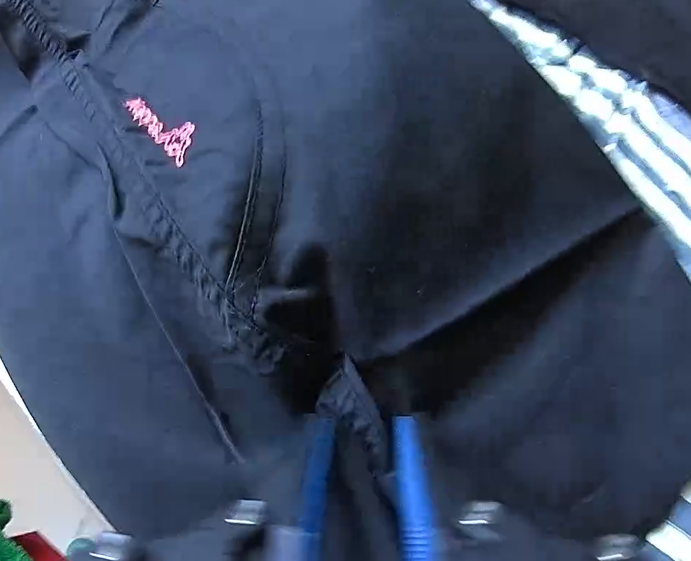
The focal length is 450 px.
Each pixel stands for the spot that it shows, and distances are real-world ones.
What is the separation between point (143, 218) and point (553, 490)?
15.5 centimetres

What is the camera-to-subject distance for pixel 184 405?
4.85 inches

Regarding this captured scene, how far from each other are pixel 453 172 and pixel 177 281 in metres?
0.088

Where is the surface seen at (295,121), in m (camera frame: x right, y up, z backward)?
(-0.015, 0.048, -0.128)

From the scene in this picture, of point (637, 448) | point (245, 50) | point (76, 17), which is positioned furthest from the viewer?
point (76, 17)

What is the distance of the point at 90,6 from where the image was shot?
0.555 feet

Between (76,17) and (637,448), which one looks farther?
(76,17)

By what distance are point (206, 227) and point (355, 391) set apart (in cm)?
6.4

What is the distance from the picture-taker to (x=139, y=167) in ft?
0.462

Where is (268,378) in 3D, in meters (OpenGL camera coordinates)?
(-0.022, -0.028, -0.124)

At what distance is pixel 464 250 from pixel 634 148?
98 millimetres

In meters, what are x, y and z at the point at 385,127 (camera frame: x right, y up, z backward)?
(0.011, 0.044, -0.122)

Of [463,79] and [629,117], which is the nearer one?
[463,79]

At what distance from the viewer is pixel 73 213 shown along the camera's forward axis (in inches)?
5.64

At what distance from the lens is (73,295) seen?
0.439 feet

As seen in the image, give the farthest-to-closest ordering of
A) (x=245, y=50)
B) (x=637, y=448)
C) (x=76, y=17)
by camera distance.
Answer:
(x=76, y=17)
(x=245, y=50)
(x=637, y=448)

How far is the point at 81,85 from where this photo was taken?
15.9 cm

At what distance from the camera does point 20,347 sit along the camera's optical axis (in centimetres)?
12.8

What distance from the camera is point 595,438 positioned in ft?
0.386

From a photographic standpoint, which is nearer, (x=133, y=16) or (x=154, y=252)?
(x=154, y=252)

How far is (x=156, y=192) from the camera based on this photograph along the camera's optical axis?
136 millimetres

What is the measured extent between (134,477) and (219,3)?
0.171 metres

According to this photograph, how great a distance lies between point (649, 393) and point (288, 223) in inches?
4.93
